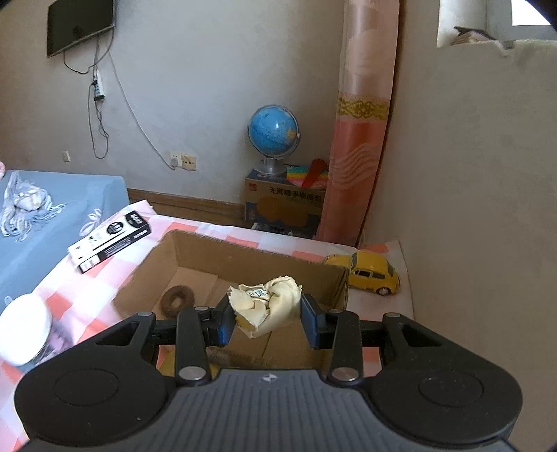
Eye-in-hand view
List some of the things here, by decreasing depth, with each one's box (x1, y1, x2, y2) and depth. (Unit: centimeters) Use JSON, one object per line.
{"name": "white power strip", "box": [93, 70, 105, 102], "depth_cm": 110.1}
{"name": "cardboard box", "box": [244, 170, 325, 238], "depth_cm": 103.6}
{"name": "blue globe", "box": [248, 105, 300, 158], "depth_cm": 91.1}
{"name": "pink curtain", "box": [317, 0, 399, 246], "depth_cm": 51.0}
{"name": "cardboard box", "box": [68, 211, 151, 273], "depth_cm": 37.8}
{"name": "cardboard box", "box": [113, 231, 348, 369], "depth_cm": 33.8}
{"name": "yellow toy car", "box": [323, 252, 400, 296], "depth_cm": 32.6}
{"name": "brown tape roll", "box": [160, 286, 195, 318], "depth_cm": 30.4}

